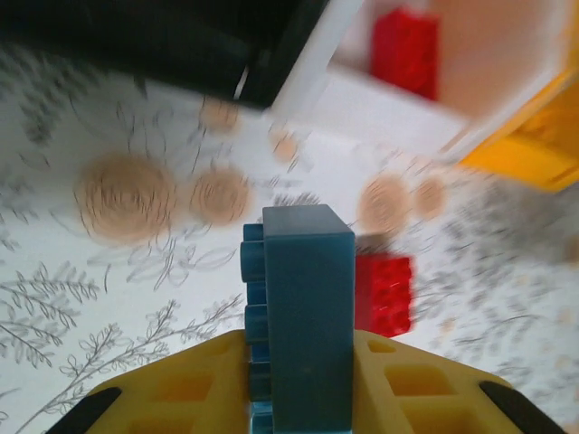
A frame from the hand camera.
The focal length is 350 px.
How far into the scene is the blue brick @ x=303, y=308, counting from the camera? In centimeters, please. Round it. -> Roughly 7cm from the viewpoint.
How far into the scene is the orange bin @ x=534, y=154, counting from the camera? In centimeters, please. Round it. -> Roughly 22cm from the viewpoint.
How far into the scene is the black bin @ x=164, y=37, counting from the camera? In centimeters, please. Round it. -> Roughly 11cm from the viewpoint.
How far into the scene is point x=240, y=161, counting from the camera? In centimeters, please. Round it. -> Roughly 18cm from the viewpoint.
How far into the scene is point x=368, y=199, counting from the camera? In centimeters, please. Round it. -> Roughly 22cm from the viewpoint.
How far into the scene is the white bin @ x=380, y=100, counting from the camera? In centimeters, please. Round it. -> Roughly 16cm from the viewpoint.
